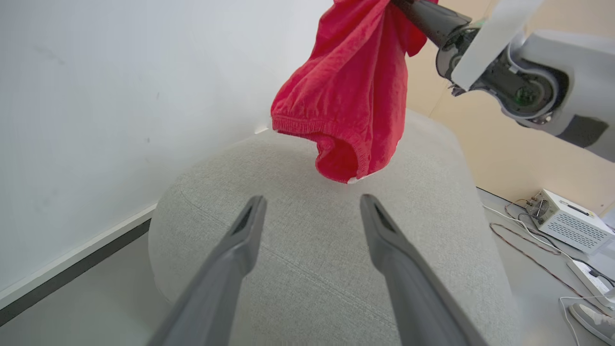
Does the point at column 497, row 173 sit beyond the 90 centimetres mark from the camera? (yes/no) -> Yes.
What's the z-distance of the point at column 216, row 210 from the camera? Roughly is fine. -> Roughly 31 centimetres.
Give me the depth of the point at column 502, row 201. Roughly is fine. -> Roughly 148 centimetres.
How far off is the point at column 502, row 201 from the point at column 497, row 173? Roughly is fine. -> Roughly 21 centimetres.
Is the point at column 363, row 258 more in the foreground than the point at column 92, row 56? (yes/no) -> Yes.
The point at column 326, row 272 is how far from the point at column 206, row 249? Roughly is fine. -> Roughly 15 centimetres.
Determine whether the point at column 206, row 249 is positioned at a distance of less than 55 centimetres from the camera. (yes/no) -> Yes.
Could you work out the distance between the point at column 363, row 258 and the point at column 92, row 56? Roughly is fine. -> Roughly 50 centimetres.
